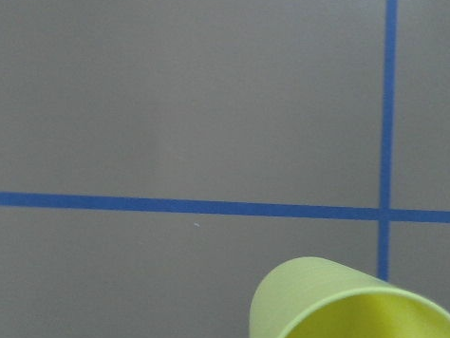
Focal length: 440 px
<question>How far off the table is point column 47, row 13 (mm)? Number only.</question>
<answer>0</answer>
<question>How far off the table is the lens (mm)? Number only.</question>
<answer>362</answer>
